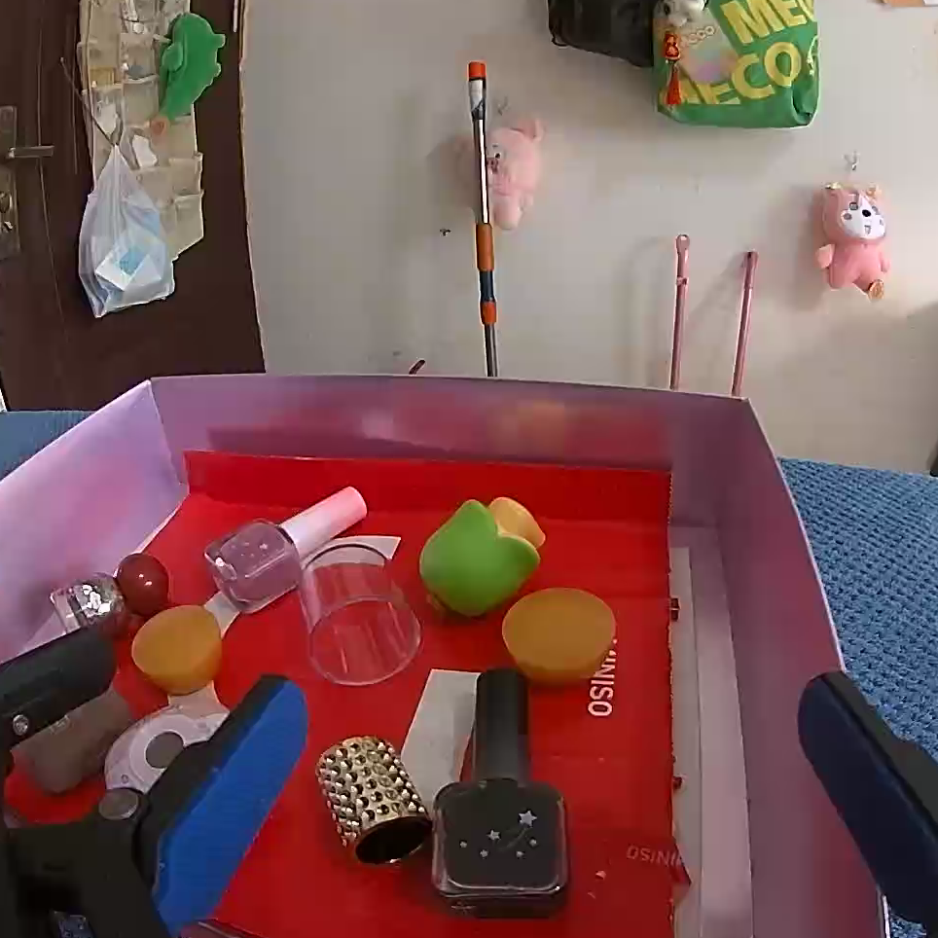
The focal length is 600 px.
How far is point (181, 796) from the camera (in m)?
0.065
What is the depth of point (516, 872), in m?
0.124
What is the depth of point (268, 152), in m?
1.135
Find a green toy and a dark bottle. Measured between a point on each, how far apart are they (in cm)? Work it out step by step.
Green toy: pixel (476, 562), depth ≈ 21.9 cm
Dark bottle: pixel (502, 861), depth ≈ 12.6 cm
Offset in the image plane ≈ 6.7 cm
Depth offset = 21.9 - 12.6 = 9.3 cm
Straight-line distance = sqrt(offset in the image plane^2 + depth offset^2) = sqrt(6.7^2 + 9.3^2) = 11.5 cm
